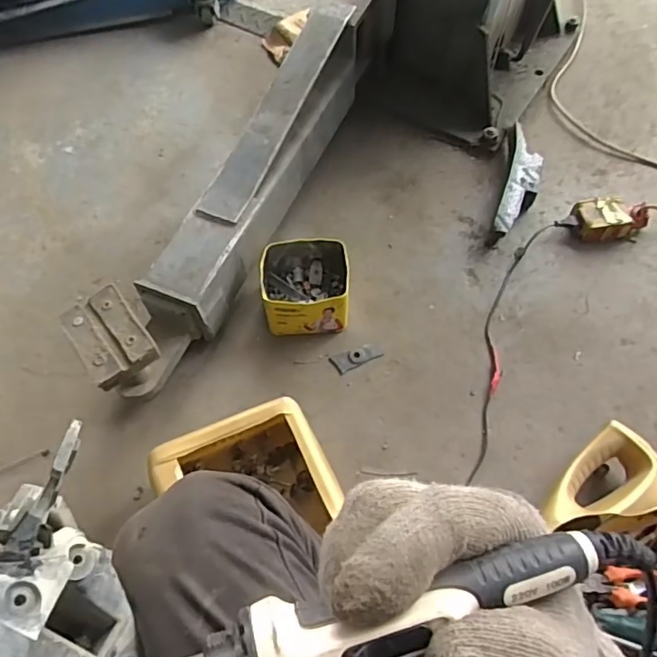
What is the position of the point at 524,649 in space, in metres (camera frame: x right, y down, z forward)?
(0.058, 0.095, 0.164)

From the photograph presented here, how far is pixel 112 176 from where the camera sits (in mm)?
1068

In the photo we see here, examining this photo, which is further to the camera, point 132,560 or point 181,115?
point 181,115

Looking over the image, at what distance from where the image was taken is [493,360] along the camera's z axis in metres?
0.871

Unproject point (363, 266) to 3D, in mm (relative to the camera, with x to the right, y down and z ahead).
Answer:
(62, -110, 973)

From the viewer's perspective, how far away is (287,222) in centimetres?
100.3

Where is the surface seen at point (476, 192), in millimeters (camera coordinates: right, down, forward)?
(283, -261, 1062)

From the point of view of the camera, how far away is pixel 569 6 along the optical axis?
1.343m

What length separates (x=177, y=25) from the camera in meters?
1.333

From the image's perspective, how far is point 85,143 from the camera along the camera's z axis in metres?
1.135

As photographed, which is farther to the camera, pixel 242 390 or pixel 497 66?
pixel 497 66

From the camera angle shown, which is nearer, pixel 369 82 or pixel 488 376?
pixel 488 376

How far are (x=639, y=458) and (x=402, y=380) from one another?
33.4 centimetres

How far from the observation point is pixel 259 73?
1252 millimetres

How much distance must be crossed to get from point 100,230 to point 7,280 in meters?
0.177

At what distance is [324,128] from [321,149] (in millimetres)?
39

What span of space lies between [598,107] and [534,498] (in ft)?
2.900

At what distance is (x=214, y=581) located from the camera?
0.330 meters

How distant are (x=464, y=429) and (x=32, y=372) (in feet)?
2.180

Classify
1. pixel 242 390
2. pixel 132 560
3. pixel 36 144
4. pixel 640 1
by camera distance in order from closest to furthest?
pixel 132 560
pixel 242 390
pixel 36 144
pixel 640 1

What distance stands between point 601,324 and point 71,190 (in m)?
0.979

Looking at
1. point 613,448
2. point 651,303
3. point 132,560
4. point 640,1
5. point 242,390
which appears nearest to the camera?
point 132,560

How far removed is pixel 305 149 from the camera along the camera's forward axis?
3.170 feet
